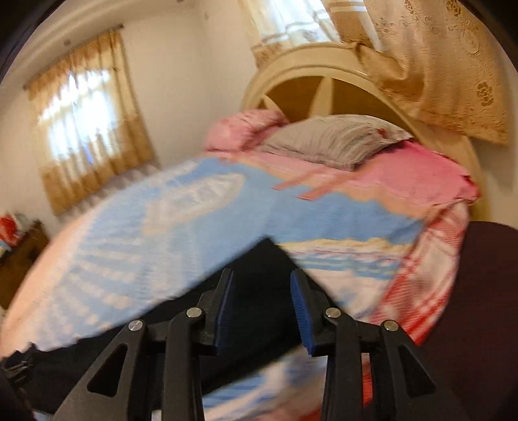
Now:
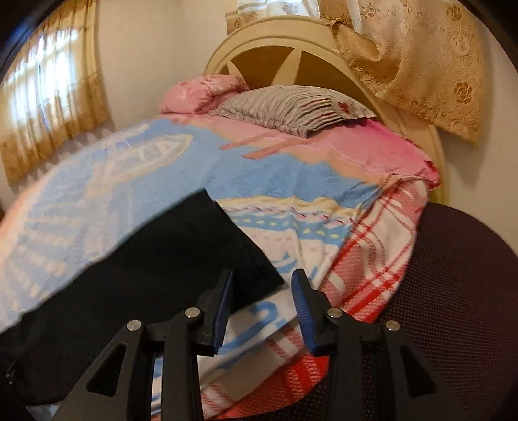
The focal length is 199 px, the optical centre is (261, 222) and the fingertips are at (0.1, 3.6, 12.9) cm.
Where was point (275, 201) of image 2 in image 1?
[334, 243]
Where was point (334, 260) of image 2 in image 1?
[386, 293]
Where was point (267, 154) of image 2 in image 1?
[321, 194]
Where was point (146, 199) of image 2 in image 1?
[210, 242]
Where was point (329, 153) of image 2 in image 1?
[377, 189]
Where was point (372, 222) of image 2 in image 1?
[418, 256]
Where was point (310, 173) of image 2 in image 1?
[363, 213]
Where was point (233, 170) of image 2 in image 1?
[291, 212]
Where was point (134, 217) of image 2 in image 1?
[200, 259]
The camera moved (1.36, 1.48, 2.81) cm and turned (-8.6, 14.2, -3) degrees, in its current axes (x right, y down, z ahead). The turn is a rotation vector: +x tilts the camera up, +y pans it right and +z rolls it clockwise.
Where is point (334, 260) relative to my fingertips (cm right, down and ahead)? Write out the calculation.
Match in image 1: (386, 293)
Lens distortion: too large to triangulate
Depth by eye ~ 13.4 cm
Right of the camera ~ 5.3 cm
Down from the camera ~ 2.7 cm
Offset = (right, down, depth) - fingertips = (5.3, 2.7, 13.4) - (0.1, 3.6, 12.9) = (5.2, -0.9, 0.5) cm
Between the fingers? no
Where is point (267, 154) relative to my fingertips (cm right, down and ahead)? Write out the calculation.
Match in image 1: (321, 194)
Lens distortion: too large to triangulate
Depth by eye ~ 32.3 cm
Right of the camera ~ 1.2 cm
Down from the camera ~ -11.5 cm
Offset = (right, down, depth) - fingertips = (1.2, -11.5, 32.3) - (0.1, 3.6, 12.9) = (1.1, -15.1, 19.4) cm
Between the fingers? no
